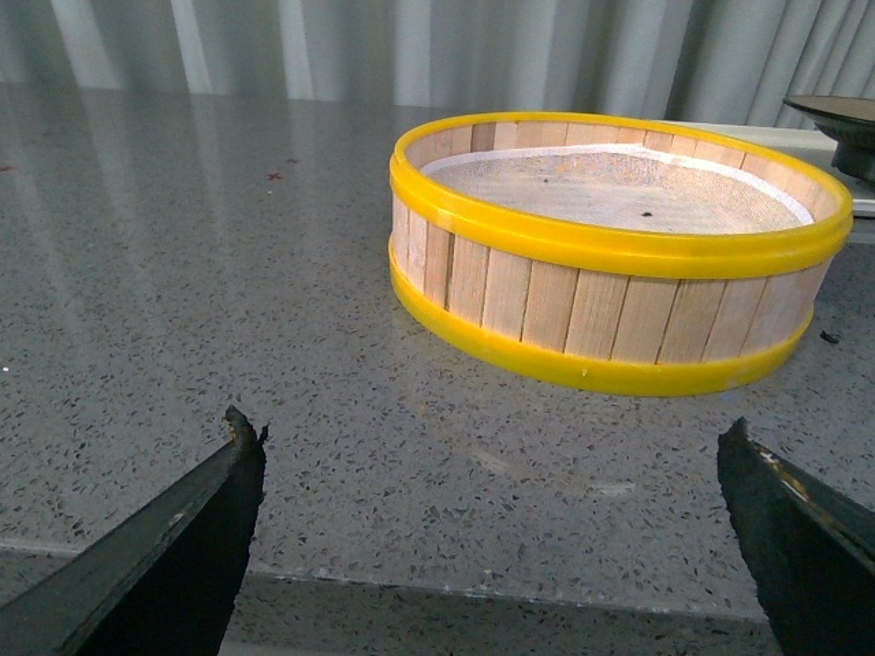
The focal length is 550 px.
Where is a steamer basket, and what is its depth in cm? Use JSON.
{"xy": [648, 310], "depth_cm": 19.8}
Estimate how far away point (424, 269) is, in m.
0.242
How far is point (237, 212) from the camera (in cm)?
37.3
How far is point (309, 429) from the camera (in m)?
0.195
